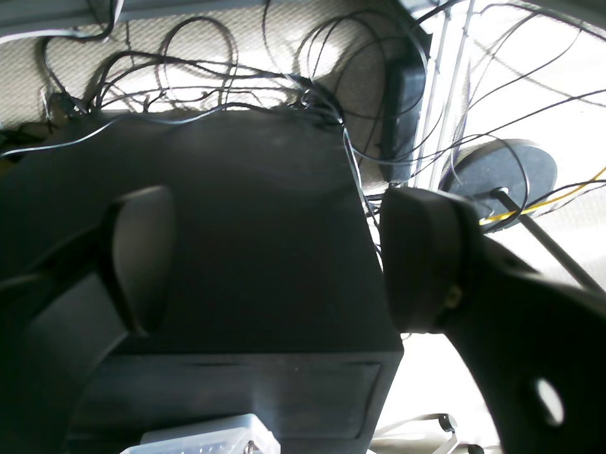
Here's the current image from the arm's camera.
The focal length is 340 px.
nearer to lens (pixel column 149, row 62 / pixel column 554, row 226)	pixel column 149, row 62
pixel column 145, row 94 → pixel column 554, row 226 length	886 mm
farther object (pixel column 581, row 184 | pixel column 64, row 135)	pixel column 581, row 184
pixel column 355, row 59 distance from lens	569 mm
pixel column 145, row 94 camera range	580 mm
